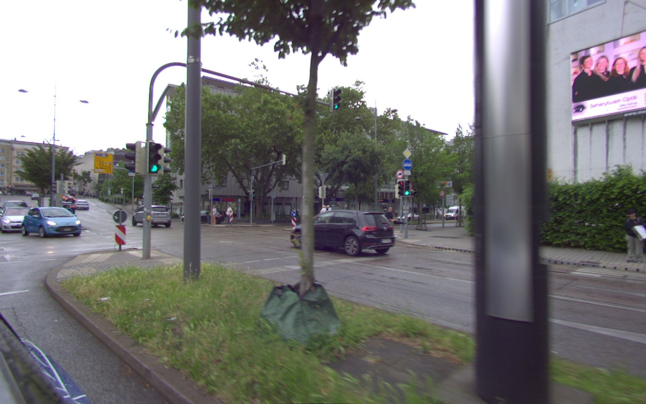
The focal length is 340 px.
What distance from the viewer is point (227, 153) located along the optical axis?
111 feet

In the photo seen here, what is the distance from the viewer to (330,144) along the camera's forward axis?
3539cm

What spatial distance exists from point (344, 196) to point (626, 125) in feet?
138

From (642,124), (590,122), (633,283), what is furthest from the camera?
(590,122)

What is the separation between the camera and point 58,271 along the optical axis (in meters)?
7.36

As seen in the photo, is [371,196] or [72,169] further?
[371,196]

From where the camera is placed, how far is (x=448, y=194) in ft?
243

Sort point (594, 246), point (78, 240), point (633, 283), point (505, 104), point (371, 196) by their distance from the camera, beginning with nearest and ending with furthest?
point (505, 104), point (633, 283), point (594, 246), point (78, 240), point (371, 196)

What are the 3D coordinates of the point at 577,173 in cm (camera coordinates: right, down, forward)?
(2057, -209, 2662)

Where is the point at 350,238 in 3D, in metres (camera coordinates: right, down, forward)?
(1.03, 1.16, 10.62)

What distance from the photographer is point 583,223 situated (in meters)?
13.3

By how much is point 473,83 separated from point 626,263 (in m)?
11.5

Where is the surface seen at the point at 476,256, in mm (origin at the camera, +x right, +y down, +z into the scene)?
(5667, 1918, 12027)

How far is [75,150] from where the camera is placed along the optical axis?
106 feet

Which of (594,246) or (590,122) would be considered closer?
(594,246)

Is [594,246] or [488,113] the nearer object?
[488,113]

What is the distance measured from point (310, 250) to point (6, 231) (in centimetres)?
1862

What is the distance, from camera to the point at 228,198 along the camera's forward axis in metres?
57.8

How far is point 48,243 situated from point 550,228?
68.3 feet

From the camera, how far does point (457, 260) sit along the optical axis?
33.8ft

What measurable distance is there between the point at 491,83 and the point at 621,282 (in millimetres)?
14184

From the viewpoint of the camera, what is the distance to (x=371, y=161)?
2843cm

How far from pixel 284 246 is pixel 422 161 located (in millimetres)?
15867
